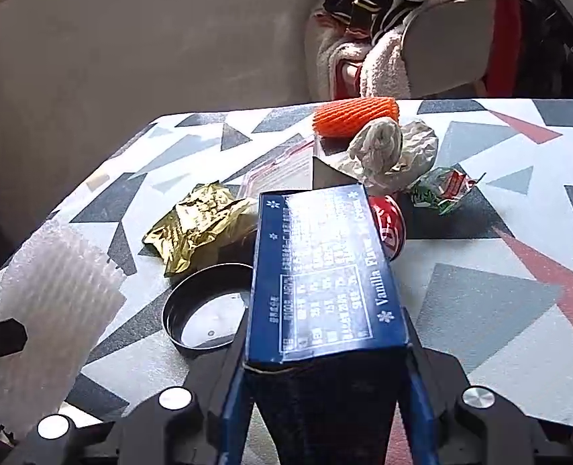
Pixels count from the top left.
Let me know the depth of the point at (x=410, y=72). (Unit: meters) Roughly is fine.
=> 0.87 m
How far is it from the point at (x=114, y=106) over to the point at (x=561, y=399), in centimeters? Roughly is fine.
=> 144 cm
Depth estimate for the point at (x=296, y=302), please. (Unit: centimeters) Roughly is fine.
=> 10 cm
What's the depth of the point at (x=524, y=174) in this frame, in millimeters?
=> 388 mm
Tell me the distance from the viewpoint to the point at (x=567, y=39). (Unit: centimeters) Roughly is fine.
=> 90 cm
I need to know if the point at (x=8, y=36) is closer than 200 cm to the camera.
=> Yes
